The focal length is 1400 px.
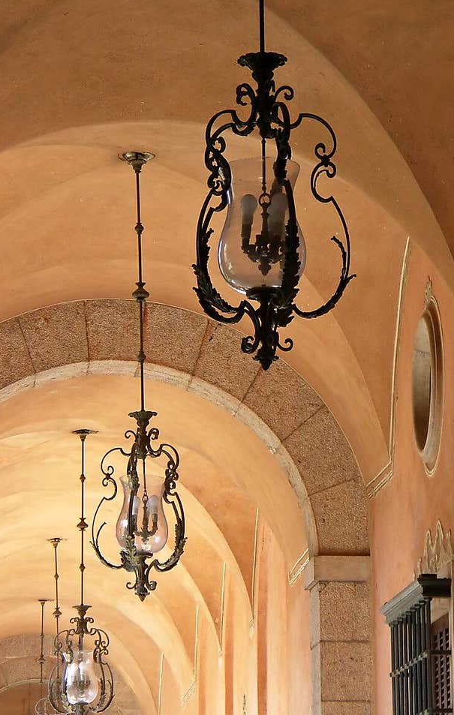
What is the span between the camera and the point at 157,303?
27.7 ft

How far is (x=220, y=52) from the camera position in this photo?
578 cm

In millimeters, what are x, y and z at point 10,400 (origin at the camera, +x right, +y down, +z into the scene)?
(-1383, 272, 8896)

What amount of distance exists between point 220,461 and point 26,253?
124 inches

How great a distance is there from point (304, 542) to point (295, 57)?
372 cm

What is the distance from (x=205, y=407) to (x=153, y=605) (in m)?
7.28

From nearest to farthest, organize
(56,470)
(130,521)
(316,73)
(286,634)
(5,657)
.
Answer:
(316,73), (130,521), (286,634), (56,470), (5,657)

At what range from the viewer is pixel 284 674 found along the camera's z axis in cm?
983

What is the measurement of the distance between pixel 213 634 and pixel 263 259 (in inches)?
397

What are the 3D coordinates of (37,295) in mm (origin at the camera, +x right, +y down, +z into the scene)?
(-1081, -352, 7998)

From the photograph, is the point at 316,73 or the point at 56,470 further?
the point at 56,470

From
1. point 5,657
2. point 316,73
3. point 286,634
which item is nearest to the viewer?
point 316,73

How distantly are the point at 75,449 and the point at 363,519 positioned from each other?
3912 millimetres

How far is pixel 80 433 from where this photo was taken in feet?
35.4

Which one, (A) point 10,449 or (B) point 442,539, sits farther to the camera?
(A) point 10,449

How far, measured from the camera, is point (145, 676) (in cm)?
1978

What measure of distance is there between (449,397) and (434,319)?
508 millimetres

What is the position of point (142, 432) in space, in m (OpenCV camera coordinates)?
(-0.41, 0.36, 6.78)

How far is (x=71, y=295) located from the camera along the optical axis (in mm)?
8190

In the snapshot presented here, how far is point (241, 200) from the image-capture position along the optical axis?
430 centimetres

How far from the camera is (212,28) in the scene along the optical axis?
18.4 ft

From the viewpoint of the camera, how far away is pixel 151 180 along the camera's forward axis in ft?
23.3

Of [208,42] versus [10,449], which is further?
[10,449]
